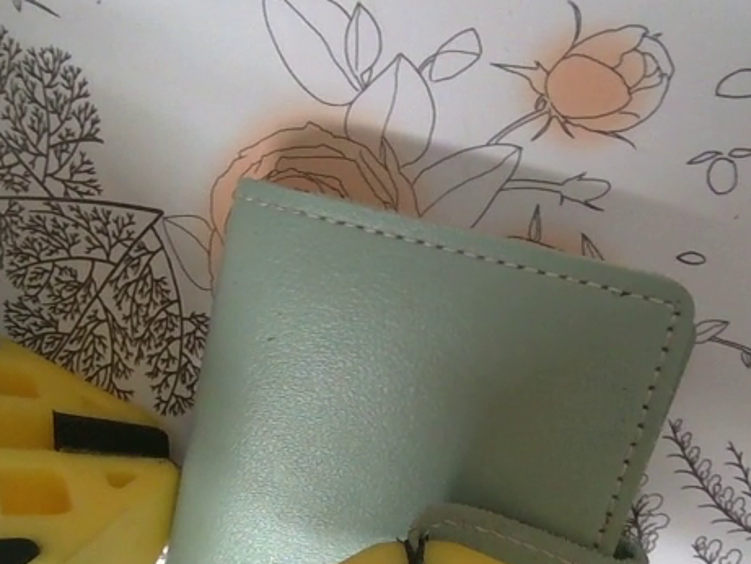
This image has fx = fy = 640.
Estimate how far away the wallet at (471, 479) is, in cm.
10.5
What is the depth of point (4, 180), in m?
0.12
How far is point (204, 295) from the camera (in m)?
0.12
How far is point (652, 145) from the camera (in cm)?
10.1
